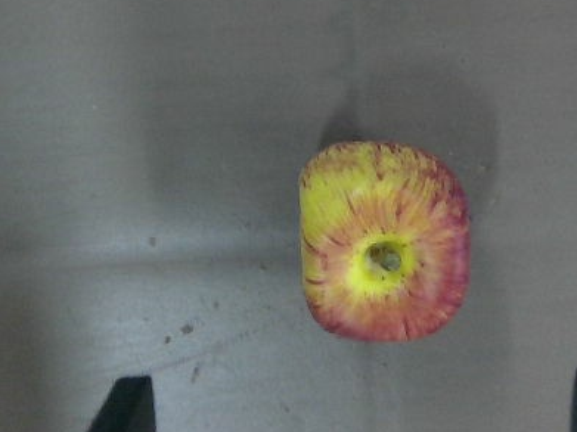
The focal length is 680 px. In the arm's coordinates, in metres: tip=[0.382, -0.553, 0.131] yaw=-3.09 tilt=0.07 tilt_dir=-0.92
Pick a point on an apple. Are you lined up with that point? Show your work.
Apple: pixel (385, 210)
Spot straight below the gripper: (354, 314)
Gap right in the image ≈ 0.010 m
Gap up in the image ≈ 0.036 m
Image right, in the arm's axes = (cos(yaw), sin(yaw)) = (cos(-3.09), sin(-3.09)) = (-0.999, -0.052)
Image up, in the arm's axes = (-sin(yaw), cos(yaw)) = (0.052, -0.999)
Move = gap right × image right + gap up × image up = 0.010 × (-0.999, -0.052) + 0.036 × (0.052, -0.999) = (-0.008, -0.036) m
New position = tip + move = (0.382, -0.553) + (-0.008, -0.036) = (0.374, -0.589) m
Length of the move = √((-0.008)² + (-0.036)²) = 0.037 m
Lined up (within 0.02 m)? 0.037 ≥ 0.02, so no
